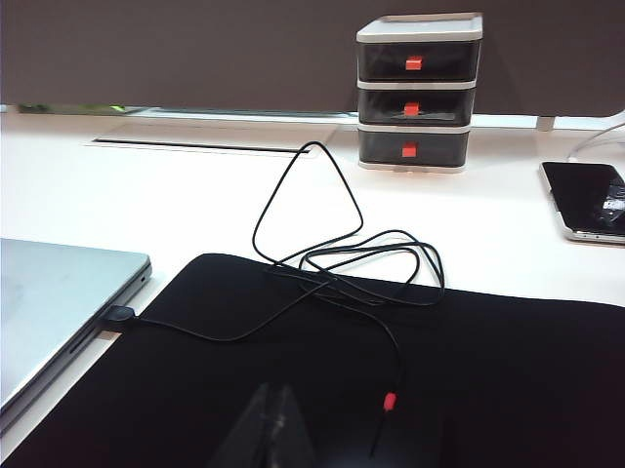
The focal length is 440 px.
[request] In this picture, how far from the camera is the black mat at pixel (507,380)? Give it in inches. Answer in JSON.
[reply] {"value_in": 10.5}
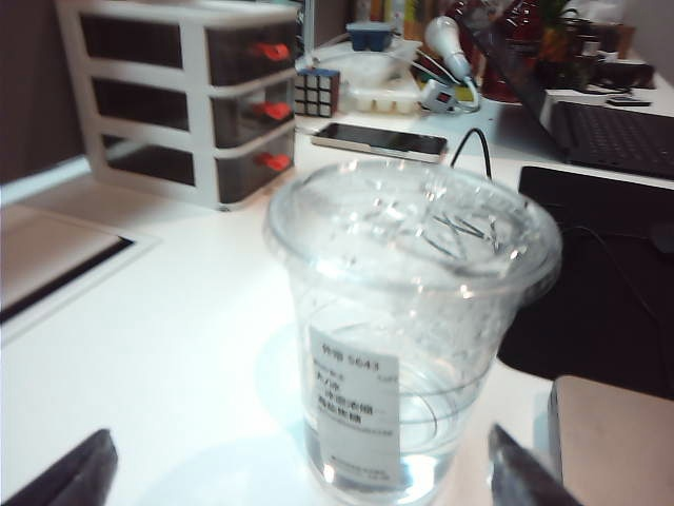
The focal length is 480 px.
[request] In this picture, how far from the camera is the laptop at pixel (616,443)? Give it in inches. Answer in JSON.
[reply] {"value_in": 8.0}
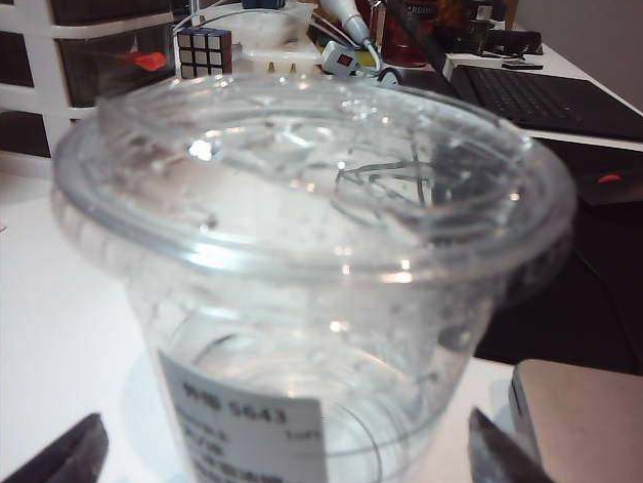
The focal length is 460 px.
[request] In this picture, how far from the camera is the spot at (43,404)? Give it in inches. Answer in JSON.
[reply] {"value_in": 7.0}
